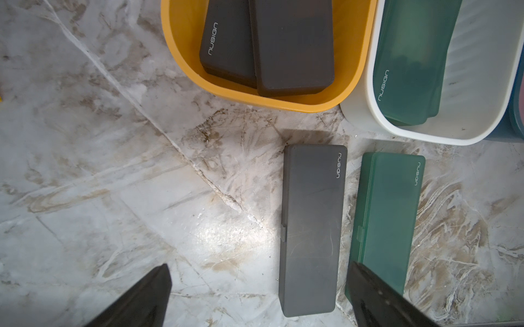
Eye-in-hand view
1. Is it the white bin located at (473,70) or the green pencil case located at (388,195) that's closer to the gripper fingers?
The green pencil case.
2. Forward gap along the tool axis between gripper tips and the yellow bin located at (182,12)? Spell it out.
Five inches.
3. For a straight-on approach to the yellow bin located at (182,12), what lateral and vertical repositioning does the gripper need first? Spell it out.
Left: two inches; up: five inches.
